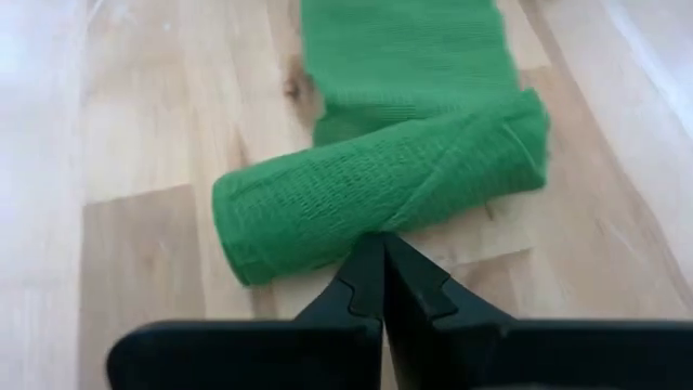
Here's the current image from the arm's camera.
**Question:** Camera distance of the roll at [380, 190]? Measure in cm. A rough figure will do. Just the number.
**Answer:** 11

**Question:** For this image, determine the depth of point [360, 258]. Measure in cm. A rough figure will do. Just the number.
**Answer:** 8

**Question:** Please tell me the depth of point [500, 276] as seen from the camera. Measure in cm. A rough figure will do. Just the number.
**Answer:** 14

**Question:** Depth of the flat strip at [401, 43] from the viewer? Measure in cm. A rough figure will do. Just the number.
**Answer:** 16

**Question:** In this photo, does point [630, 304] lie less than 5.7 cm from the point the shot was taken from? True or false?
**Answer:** False

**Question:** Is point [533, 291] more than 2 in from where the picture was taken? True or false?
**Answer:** True

